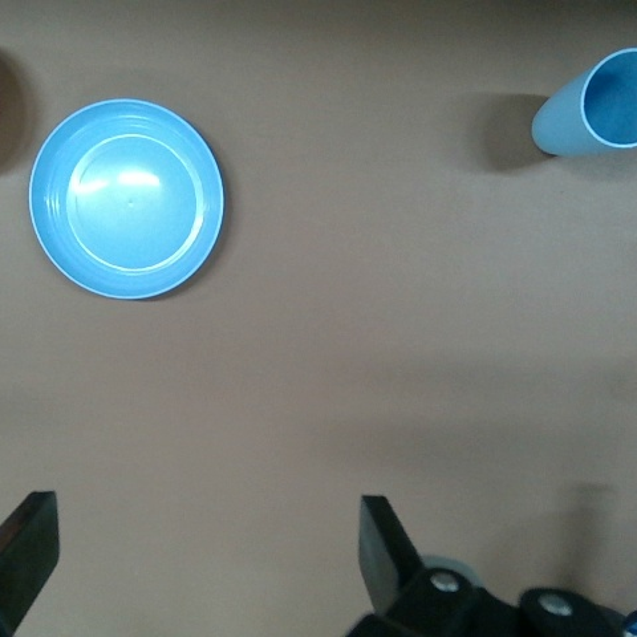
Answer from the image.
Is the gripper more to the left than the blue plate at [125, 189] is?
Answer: nope
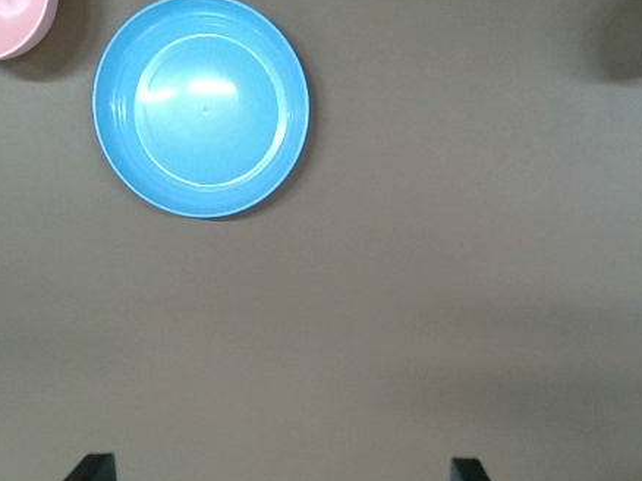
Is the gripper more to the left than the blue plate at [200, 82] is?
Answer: nope
